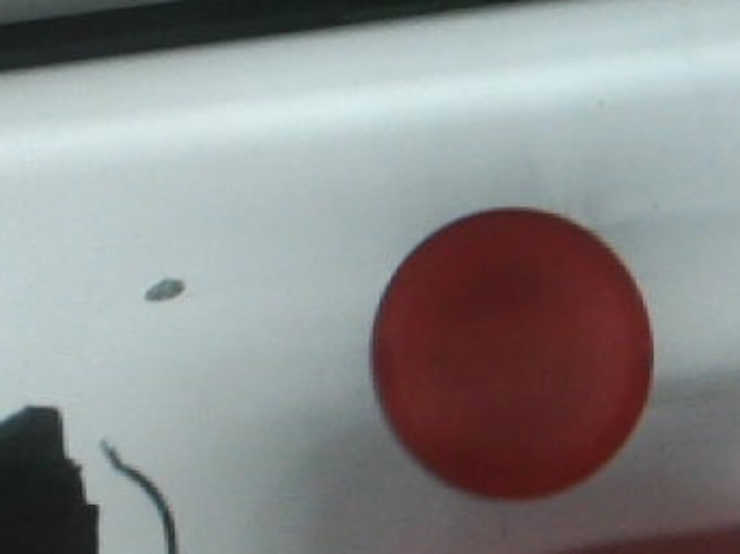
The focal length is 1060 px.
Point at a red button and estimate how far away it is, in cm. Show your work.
Pixel: (512, 345)
Endpoints: (512, 210), (512, 496)
Size in pixels = 496 - 210 = 286 px
Physical size ≈ 3.9 cm
Depth = focal length × physical size / size in pixels = 1060 × 3.9 / 286 = 14.5 cm
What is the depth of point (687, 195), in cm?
22.0
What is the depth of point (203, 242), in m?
0.219
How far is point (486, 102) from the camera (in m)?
0.224
